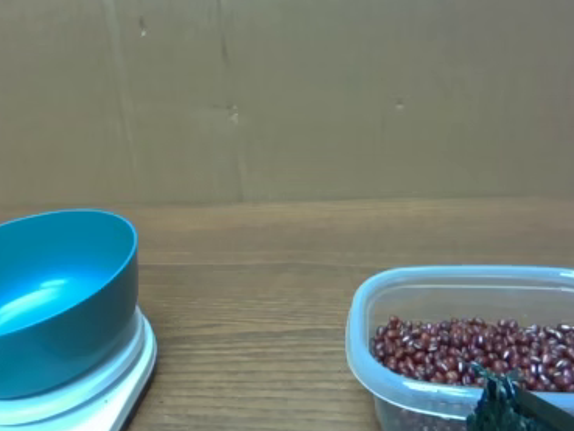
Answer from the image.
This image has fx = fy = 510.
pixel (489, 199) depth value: 603 millimetres.
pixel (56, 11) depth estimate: 583 millimetres.
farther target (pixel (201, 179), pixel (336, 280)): Pixel (201, 179).
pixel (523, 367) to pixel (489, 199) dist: 341 millimetres.
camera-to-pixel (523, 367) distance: 293 millimetres.
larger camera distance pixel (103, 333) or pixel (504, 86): Pixel (504, 86).
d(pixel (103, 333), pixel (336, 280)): 230 millimetres.
